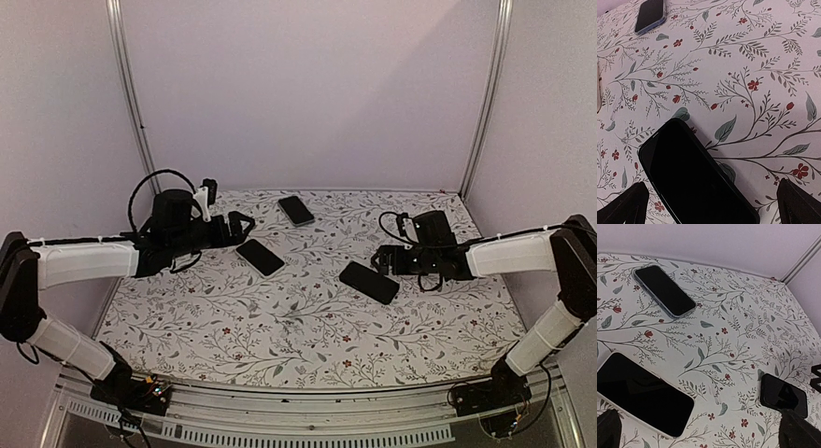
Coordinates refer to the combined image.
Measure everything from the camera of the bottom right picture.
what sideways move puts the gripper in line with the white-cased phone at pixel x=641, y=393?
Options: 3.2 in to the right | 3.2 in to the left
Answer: 3.2 in to the left
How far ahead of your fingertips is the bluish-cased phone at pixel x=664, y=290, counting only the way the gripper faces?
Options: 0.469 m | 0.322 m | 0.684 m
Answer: 0.322 m
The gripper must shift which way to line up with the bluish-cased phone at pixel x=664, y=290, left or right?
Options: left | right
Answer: left
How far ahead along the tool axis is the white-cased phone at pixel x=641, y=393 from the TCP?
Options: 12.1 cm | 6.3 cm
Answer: 12.1 cm
